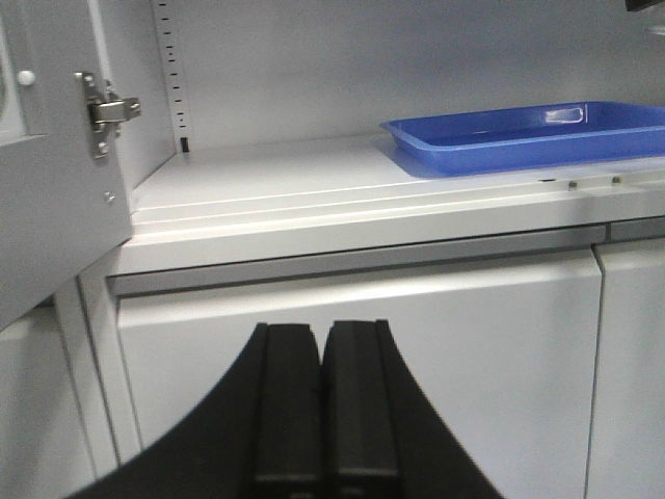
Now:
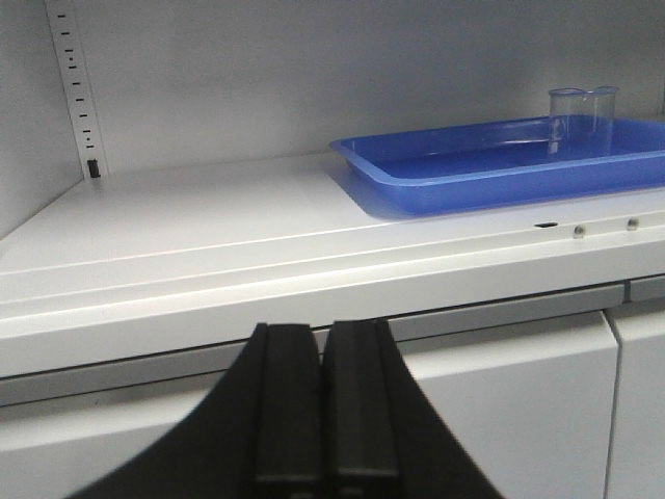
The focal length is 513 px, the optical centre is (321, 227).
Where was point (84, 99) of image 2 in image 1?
[180, 87]
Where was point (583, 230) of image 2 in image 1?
[576, 184]
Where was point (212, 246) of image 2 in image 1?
[291, 194]
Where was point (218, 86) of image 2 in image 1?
[287, 76]
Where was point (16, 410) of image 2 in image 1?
[161, 296]
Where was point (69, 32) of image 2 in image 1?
[169, 32]
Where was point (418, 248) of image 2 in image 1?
[445, 195]
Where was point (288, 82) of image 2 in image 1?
[345, 73]
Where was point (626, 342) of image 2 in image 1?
[608, 272]
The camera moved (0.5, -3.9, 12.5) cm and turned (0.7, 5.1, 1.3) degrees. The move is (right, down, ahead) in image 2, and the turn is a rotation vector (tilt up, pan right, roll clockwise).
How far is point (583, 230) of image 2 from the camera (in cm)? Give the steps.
Match in image 1: (576, 184)
Lens distortion: small
Without the rotation = (576, 184) rotated by (-0.7, -5.1, -1.3) degrees = (520, 187)
Parallax in x = 520 − 583 = -63 px
Pixels from centre = 520 − 321 = 199 px
Depth = (focal length × move right − pixels from centre × move ahead) / parallax = (513 × 0.5 − 199 × 12.5) / (-63) = (256.5 − 2487.5) / (-63) = -2231 / (-63) = 35.4 cm
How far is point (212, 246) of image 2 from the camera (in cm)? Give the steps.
Match in image 1: (291, 194)
Lens distortion: small
Without the rotation = (291, 194) rotated by (-0.7, -5.1, -1.3) degrees = (244, 201)
Parallax in y = 201 − 246 = -45 px
Pixels from centre = 201 − 227 = -26 px
Depth = (focal length × move down − pixels from centre × move ahead) / parallax = (513 × (-3.9) − (-26) × 12.5) / (-45) = (-2000.7 − (-325)) / (-45) = -1675.7 / (-45) = 37.2 cm
